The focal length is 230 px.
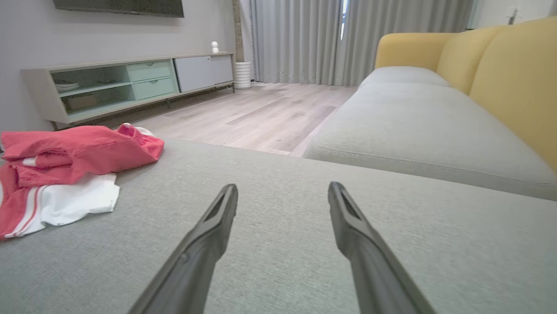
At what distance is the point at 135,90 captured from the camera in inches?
76.03

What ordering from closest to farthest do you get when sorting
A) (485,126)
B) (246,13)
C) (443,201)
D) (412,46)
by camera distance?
(443,201), (485,126), (412,46), (246,13)

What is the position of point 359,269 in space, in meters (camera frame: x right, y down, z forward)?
(0.026, 0.035, 0.069)

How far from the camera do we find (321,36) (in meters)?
3.391

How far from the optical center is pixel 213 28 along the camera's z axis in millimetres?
3049

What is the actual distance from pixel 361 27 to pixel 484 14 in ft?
4.495

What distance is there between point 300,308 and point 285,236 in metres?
0.073

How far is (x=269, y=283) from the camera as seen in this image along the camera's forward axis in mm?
184

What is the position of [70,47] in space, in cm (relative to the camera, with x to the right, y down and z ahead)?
(-161.3, -84.8, 174.0)

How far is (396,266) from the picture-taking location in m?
0.063

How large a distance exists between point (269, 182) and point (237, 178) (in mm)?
51

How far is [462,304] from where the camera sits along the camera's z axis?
0.161m

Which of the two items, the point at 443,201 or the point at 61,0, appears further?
the point at 61,0

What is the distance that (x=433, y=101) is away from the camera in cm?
83.6

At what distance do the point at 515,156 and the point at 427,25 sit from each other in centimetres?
315.6

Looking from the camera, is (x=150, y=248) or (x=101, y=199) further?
(x=101, y=199)

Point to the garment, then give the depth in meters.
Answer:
(68, 167), 0.326 meters

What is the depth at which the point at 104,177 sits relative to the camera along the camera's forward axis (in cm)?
34.2
